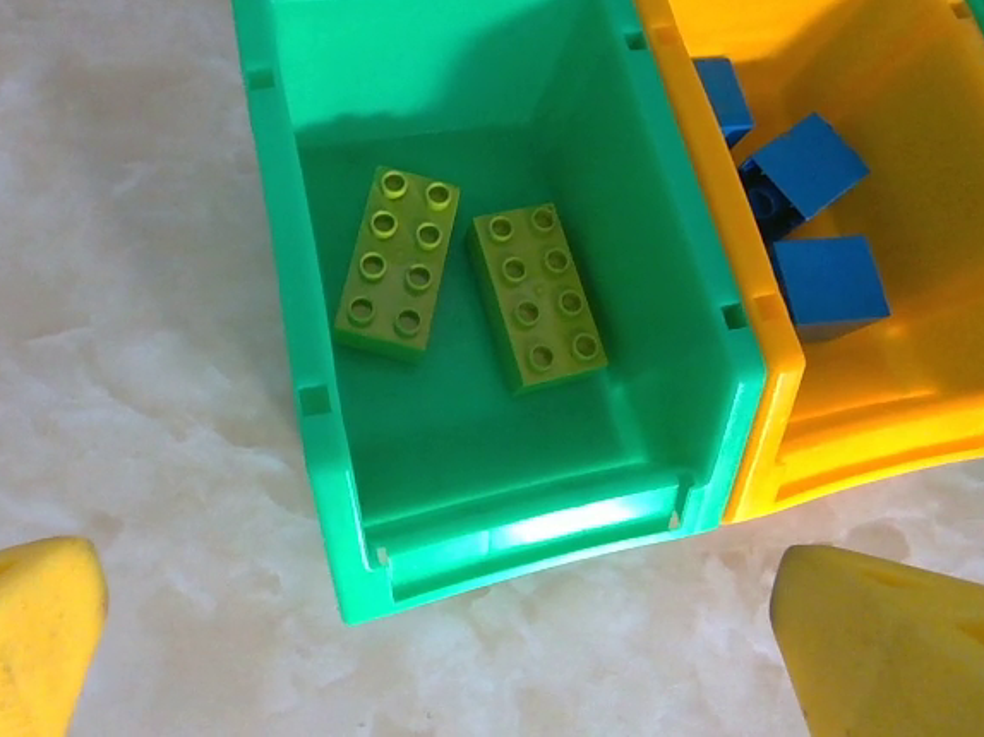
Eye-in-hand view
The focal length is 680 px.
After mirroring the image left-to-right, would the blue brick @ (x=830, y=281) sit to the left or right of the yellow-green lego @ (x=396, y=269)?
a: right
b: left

b

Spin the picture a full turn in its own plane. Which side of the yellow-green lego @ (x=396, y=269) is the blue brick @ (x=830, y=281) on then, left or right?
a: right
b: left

a

